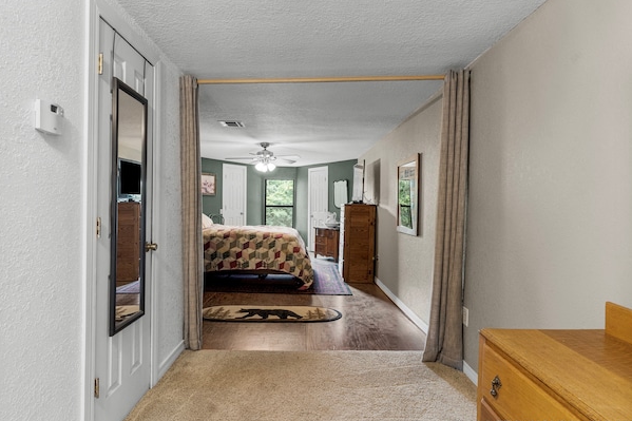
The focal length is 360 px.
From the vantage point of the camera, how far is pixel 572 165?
164cm

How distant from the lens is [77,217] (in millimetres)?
1546

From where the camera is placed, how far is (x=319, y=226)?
8.72 meters

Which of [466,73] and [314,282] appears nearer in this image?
[466,73]

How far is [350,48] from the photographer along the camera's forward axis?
2.38m

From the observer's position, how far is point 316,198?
8.76 meters

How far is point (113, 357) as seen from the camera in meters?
1.86

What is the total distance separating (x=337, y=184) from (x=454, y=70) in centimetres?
551

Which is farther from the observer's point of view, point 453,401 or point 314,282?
point 314,282

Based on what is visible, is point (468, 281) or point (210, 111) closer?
point (468, 281)

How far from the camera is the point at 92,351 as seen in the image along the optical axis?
1639 millimetres

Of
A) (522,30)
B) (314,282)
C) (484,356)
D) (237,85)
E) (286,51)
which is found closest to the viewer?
(484,356)

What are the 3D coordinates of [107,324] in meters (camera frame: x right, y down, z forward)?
(-1.07, 0.58, 1.79)

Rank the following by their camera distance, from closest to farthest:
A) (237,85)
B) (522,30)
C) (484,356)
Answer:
(484,356) → (522,30) → (237,85)

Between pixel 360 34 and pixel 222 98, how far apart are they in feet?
5.97

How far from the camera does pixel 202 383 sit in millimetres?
2380

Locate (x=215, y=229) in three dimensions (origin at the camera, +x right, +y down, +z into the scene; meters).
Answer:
(-1.57, 0.30, 5.53)

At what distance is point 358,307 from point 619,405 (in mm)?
3694

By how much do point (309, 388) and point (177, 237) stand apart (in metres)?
1.47

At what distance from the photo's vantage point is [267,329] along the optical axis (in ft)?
11.5

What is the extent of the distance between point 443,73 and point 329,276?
13.1 ft

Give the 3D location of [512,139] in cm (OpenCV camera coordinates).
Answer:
(116, -42, 214)

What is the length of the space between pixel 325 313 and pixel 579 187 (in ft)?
9.72
